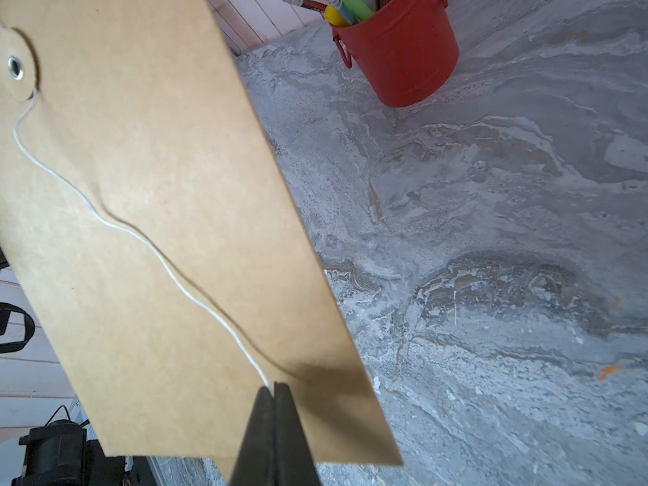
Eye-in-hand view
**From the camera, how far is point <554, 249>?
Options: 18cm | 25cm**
25cm

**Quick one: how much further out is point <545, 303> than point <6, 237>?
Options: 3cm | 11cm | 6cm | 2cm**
11cm

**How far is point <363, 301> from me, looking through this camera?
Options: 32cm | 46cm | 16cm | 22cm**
32cm

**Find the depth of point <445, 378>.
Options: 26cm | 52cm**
26cm

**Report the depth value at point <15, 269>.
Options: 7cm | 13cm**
13cm

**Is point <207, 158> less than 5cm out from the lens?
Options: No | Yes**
No

